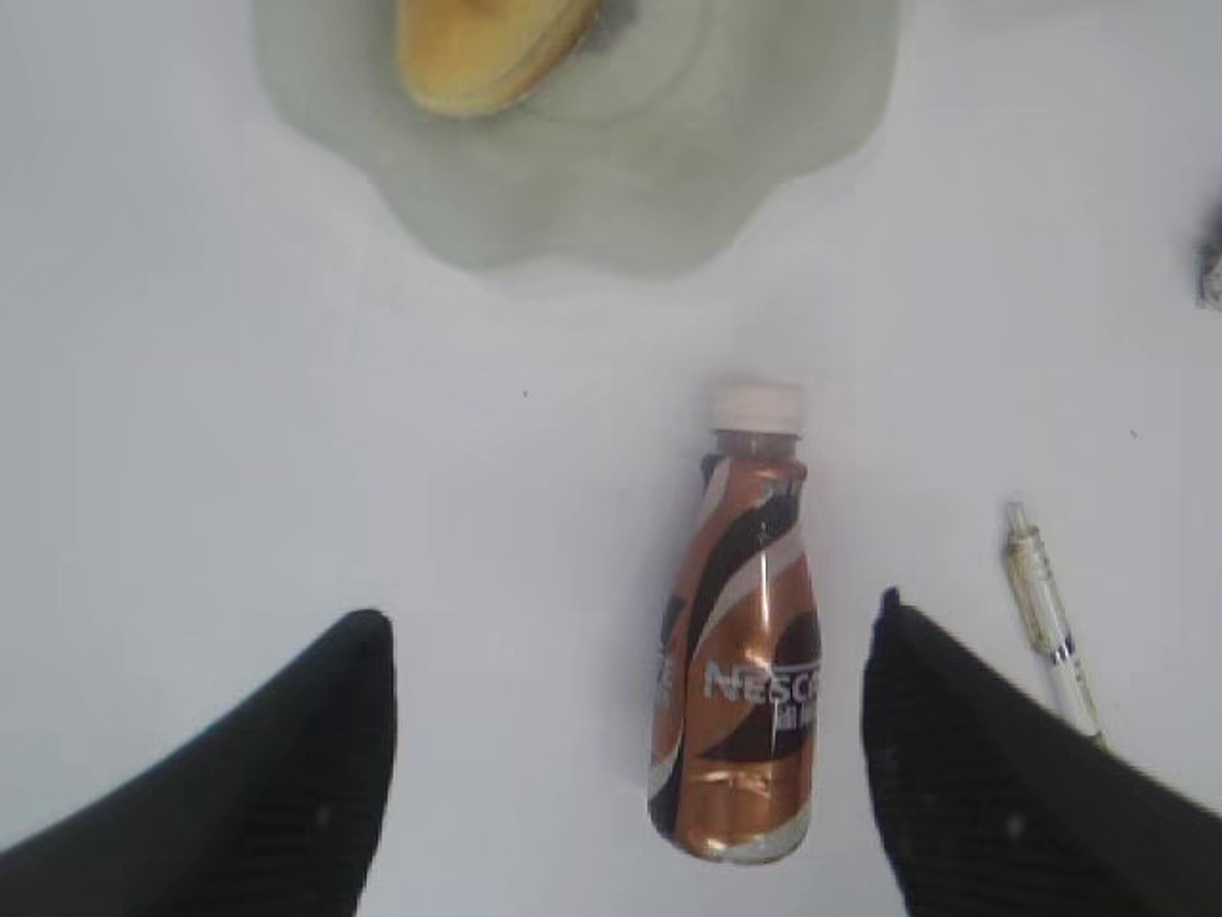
| the coffee long side (centimeters) | 15.9 |
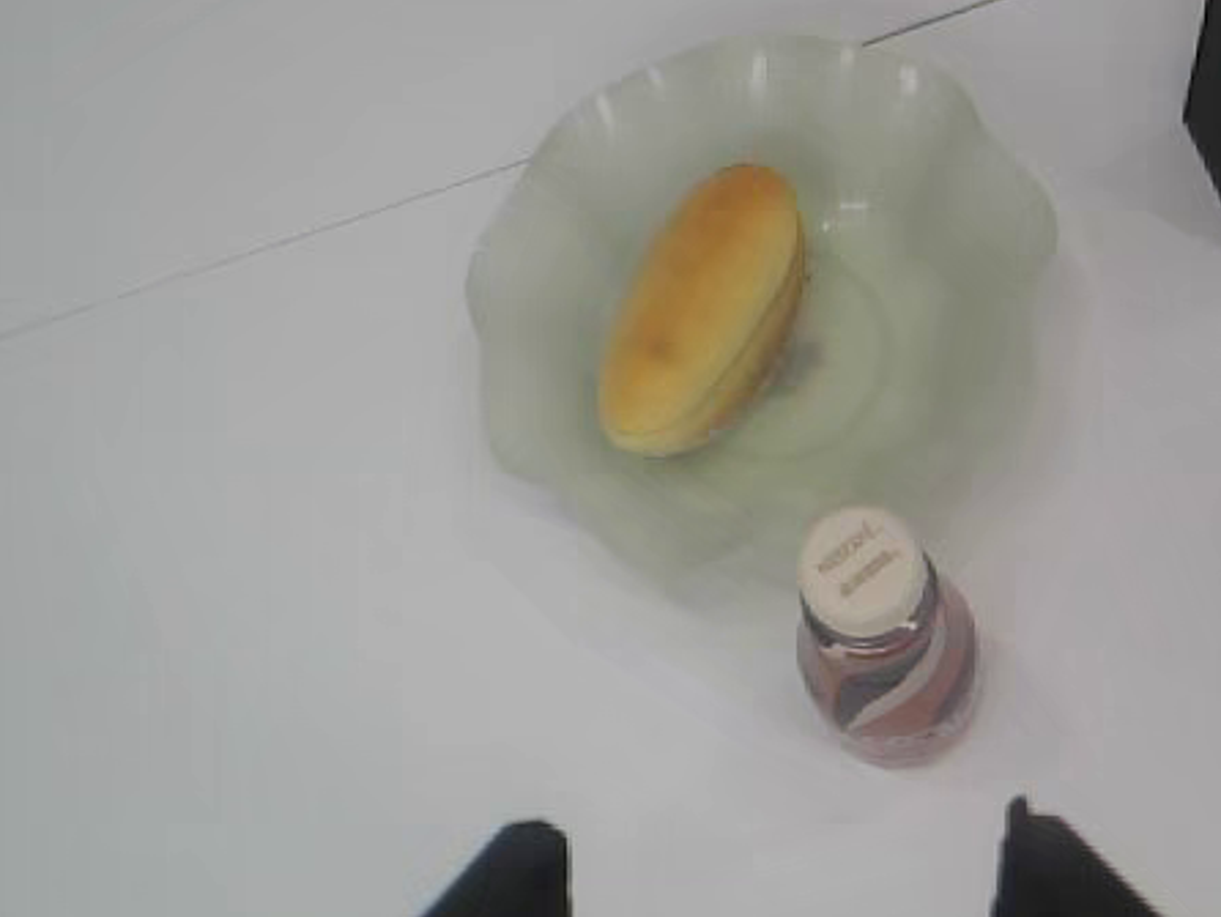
| the bread long side (centimeters) | 11.8 |
